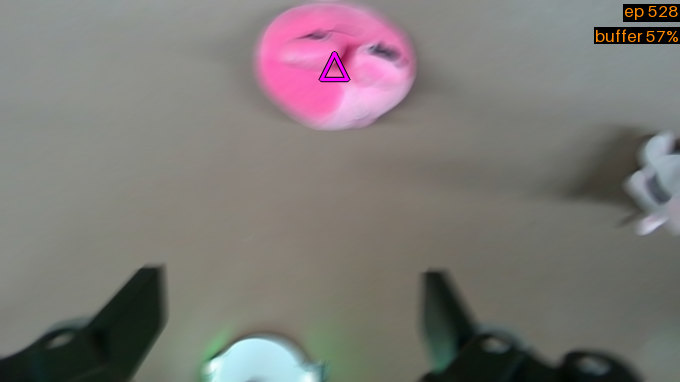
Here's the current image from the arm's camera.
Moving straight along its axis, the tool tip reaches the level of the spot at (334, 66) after 30 centimeters.
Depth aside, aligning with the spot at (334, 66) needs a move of 2 centimeters right and 10 centimeters up.
